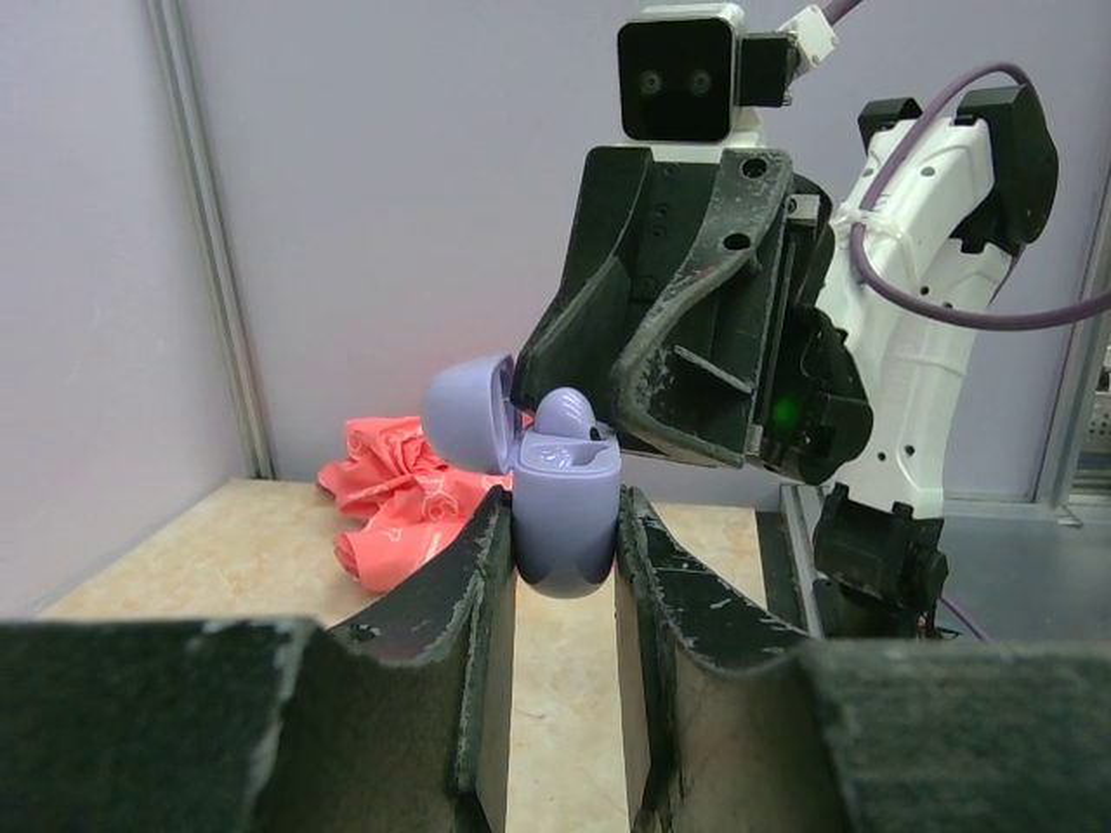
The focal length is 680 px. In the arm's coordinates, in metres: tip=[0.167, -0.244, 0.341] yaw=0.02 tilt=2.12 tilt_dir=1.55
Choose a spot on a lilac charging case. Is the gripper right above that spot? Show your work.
Lilac charging case: at (563, 505)
Spot straight below the gripper: (568, 504)
Error right in the picture ~ 0.000 m
Error up in the picture ~ -0.029 m
Picture right, in the arm's axes = (cos(yaw), sin(yaw)) = (cos(0.02), sin(0.02)) = (1.000, 0.020)
Picture up, in the arm's axes = (-sin(yaw), cos(yaw)) = (-0.020, 1.000)
Move = error right * picture right + error up * picture up = 0.000 * (1.000, 0.020) + (-0.029) * (-0.020, 1.000) = (0.001, -0.029) m
Target = tip + move = (0.167, -0.244) + (0.001, -0.029) = (0.168, -0.273) m
Length of the move = sqrt(0.001**2 + (-0.029)**2) = 0.029 m
Lined up (within 0.02 m)? 0.029 >= 0.02, so no
